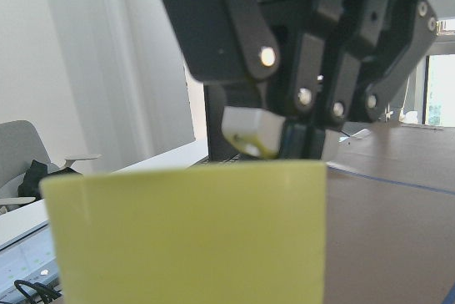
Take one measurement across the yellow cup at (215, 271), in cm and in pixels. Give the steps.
Physical size ≈ 7.0 cm
Opposite edges: (61, 271), (323, 271)
Size in pixels = 323 - 61 = 262 px
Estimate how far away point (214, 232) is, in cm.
8.9
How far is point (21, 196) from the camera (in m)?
1.661
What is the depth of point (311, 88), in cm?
12.7
